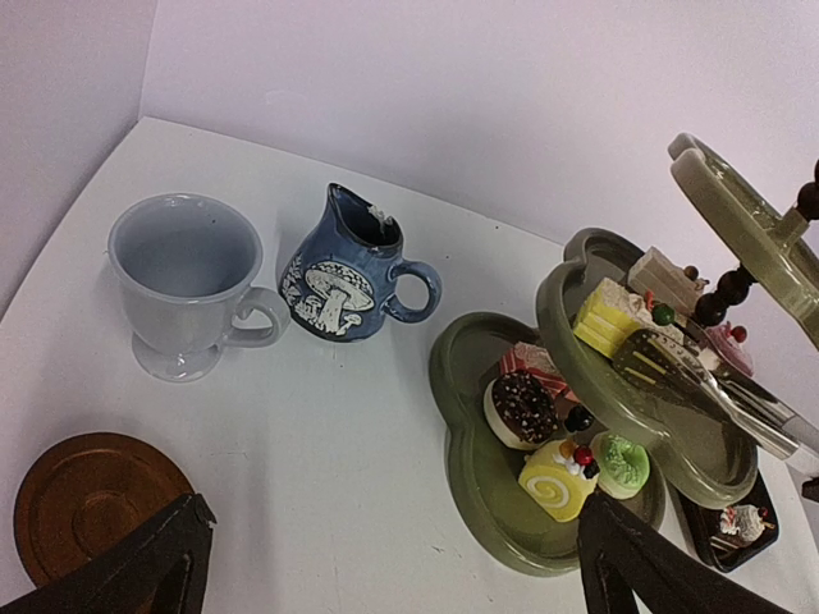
Let's figure out how wide the blue pot is. In mm, please. Digits only.
Answer: 113
The white mug @ (x=186, y=282) is how far from the blue pot @ (x=346, y=269)? In mm, please. Digits only.
Answer: 111
What's farther from the viewpoint: the yellow slice or the yellow roll?
Answer: yellow roll
Which lies at a shorter distance from the camera: the brown coaster or the chocolate doughnut?
Answer: brown coaster
